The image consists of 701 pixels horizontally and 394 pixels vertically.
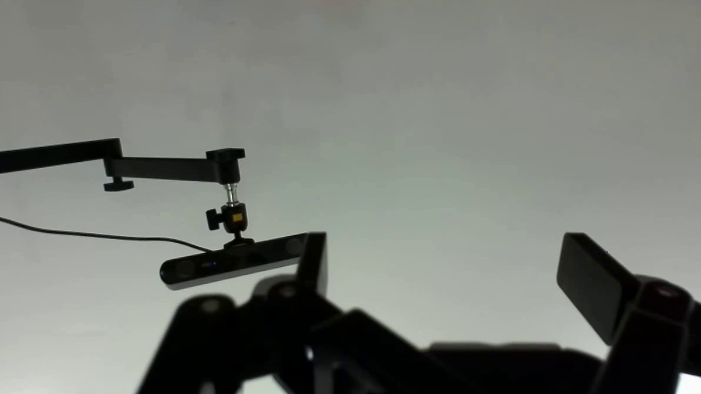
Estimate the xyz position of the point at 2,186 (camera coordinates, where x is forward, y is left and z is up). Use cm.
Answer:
(116.2, 91.8, 2.8)

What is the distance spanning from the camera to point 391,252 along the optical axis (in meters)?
1.096

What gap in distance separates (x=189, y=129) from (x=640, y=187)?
3.550ft

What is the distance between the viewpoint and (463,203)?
1.042 m

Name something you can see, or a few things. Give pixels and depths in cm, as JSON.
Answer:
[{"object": "jointed bracket", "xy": [169, 169], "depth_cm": 55.0}]

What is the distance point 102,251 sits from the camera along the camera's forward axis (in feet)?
3.860

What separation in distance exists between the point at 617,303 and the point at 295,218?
0.997m

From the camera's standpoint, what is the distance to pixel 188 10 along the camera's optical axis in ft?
3.283

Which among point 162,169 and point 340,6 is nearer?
point 162,169

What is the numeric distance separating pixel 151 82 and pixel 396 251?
727 millimetres

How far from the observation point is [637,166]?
0.977 meters

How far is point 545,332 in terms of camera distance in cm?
112.3

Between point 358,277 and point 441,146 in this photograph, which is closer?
point 441,146

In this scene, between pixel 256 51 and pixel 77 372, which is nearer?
pixel 256 51

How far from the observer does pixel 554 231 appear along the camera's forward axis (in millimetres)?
1039

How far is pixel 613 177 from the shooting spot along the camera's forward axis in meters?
0.989

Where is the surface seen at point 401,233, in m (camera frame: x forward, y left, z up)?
(1.078, -0.130, -0.091)

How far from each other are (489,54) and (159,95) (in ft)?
2.556
